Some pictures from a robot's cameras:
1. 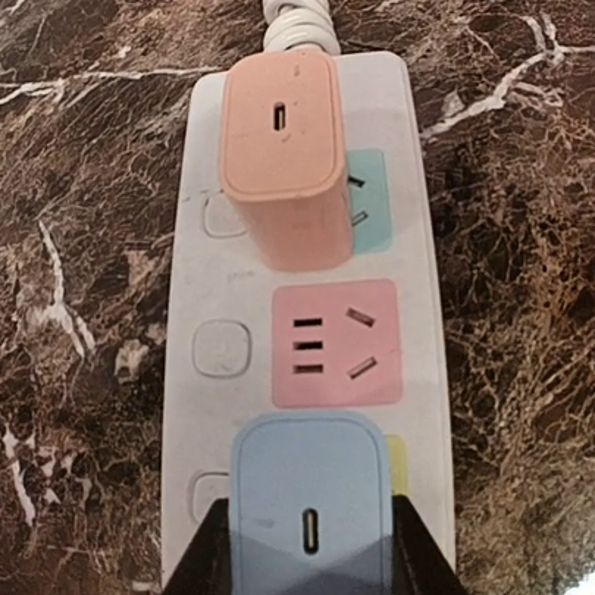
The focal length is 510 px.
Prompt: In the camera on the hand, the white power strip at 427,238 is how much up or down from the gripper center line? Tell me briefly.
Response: Looks like 35 millimeters up.

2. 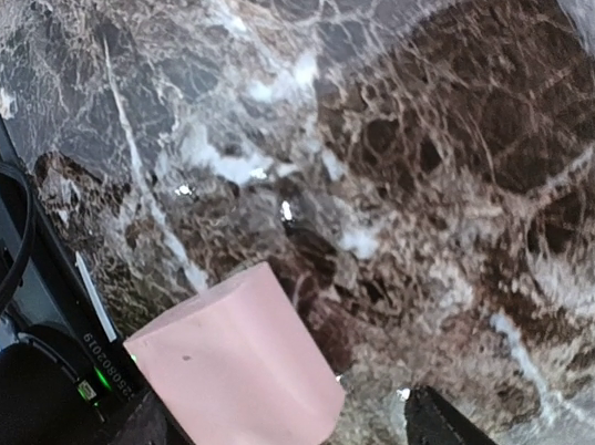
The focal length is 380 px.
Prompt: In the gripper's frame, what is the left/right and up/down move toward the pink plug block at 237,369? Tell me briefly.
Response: 12 millimeters left and 25 millimeters up in the gripper frame.

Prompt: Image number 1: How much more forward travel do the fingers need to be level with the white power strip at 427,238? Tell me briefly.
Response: About 65 millimeters.

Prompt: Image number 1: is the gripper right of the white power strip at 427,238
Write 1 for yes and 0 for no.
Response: 0

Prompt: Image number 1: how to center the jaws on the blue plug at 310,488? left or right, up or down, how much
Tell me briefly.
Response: I'd say 1 millimeter left and 19 millimeters up.

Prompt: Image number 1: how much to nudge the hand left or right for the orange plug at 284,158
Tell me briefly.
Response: 7 millimeters left, more or less.

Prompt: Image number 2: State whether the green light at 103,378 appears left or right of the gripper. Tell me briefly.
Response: Hmm, left.

